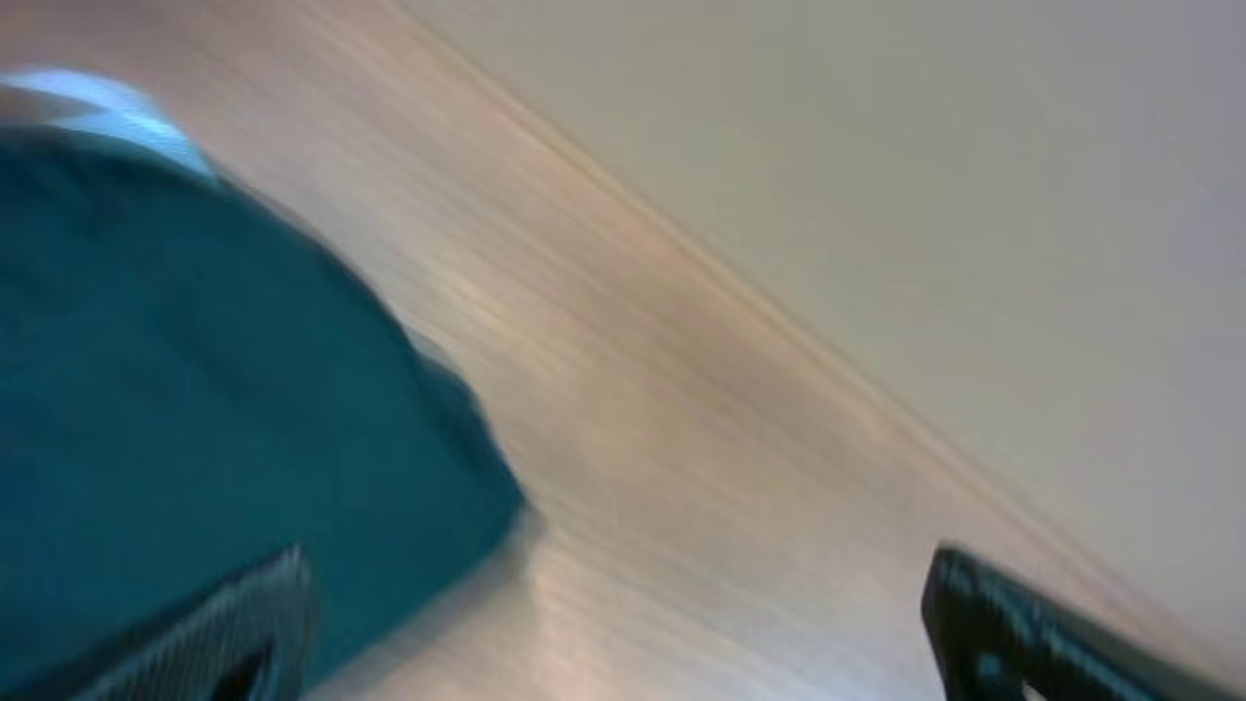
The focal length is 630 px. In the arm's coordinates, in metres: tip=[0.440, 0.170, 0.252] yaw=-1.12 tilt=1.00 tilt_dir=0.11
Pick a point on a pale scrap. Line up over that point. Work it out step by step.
Pale scrap: at (88, 98)
Spot straight below the gripper: (364, 629)
Error right in the picture ≈ -0.192 m
Error up in the picture ≈ 0.261 m
Picture right, in the arm's axes = (cos(yaw), sin(yaw)) = (cos(-1.12), sin(-1.12)) = (0.436, -0.900)
Picture up, in the arm's axes = (-sin(yaw), cos(yaw)) = (0.900, 0.436)
Move = error right * picture right + error up * picture up = -0.192 * (0.436, -0.900) + 0.261 * (0.900, 0.436) = (0.151, 0.287) m
Goal = tip + move = (0.440, 0.170) + (0.151, 0.287) = (0.591, 0.457) m
Distance to move = sqrt(0.151^2 + 0.287^2) = 0.324 m
Lined up before the move (within 0.02 m)? 0.324 >= 0.02, so no
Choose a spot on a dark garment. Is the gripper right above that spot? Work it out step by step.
Dark garment: at (195, 390)
Spot straight below the gripper: (364, 629)
Error right in the picture ≈ -0.100 m
Error up in the picture ≈ 0.106 m
Picture right, in the arm's axes = (cos(yaw), sin(yaw)) = (cos(-1.12), sin(-1.12)) = (0.436, -0.900)
Picture up, in the arm's axes = (-sin(yaw), cos(yaw)) = (0.900, 0.436)
Move = error right * picture right + error up * picture up = -0.100 * (0.436, -0.900) + 0.106 * (0.900, 0.436) = (0.052, 0.136) m
Goal = tip + move = (0.440, 0.170) + (0.052, 0.136) = (0.492, 0.306) m
Distance to move = sqrt(0.052^2 + 0.136^2) = 0.146 m
Lined up (within 0.02 m)? 0.146 >= 0.02, so no
